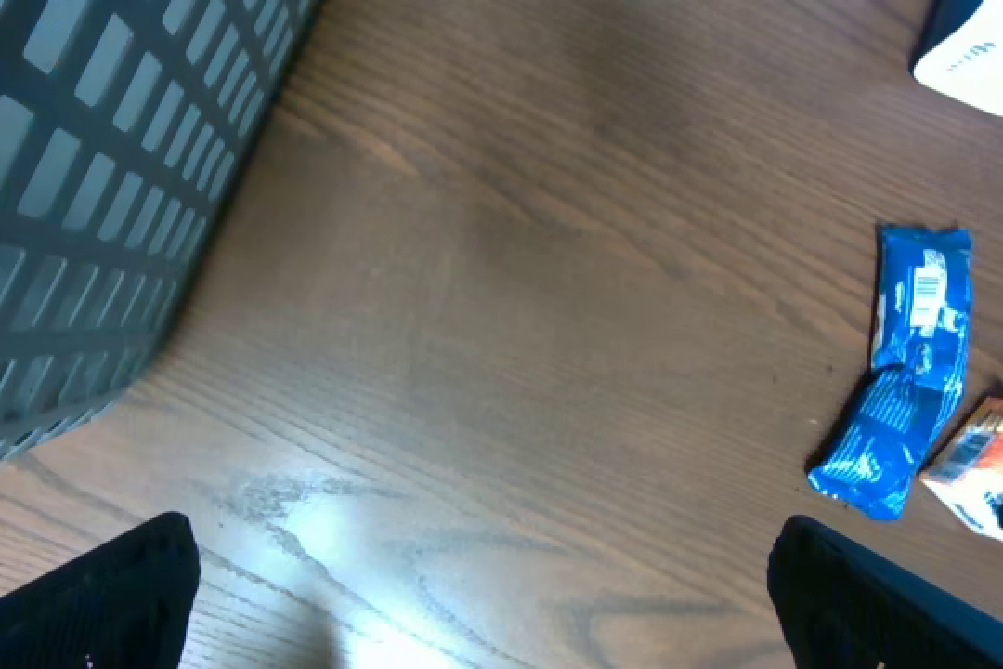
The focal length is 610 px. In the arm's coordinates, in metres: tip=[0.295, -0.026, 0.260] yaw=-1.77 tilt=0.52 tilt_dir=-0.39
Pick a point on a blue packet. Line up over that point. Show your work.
Blue packet: at (911, 398)
Going straight down, the gripper lands at: (428, 413)
Gap right in the image ≈ 0.295 m
Gap up in the image ≈ 0.011 m
Image right, in the arm's axes = (cos(yaw), sin(yaw)) = (cos(-1.77), sin(-1.77)) = (-0.198, -0.980)
Image up, in the arm's axes = (-sin(yaw), cos(yaw)) = (0.980, -0.198)
Move = gap right × image right + gap up × image up = 0.295 × (-0.198, -0.980) + 0.011 × (0.980, -0.198) = (-0.048, -0.291) m
Target = tip + move = (0.295, -0.026) + (-0.048, -0.291) = (0.247, -0.317) m
Length of the move = √((-0.048)² + (-0.291)²) = 0.295 m
Lined up to begin with (within 0.02 m)? 0.295 ≥ 0.02, so no
